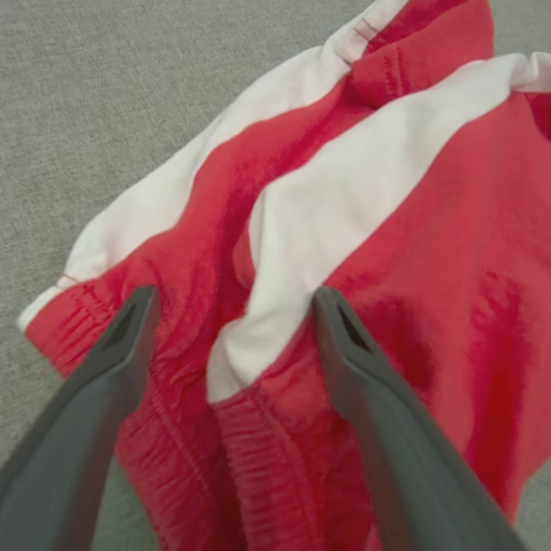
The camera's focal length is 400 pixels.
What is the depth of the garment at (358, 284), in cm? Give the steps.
Actual size: about 15.2 cm
Edges: (222, 112), (520, 490)
Apparent size = sqrt((520 - 222)^2 + (490 - 112)^2) = 481 px
Depth = focal length * actual size / apparent size = 400 * 15.2 / 481 = 12.6 cm
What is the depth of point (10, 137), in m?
0.139
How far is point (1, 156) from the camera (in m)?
0.135
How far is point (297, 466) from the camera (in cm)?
10.0
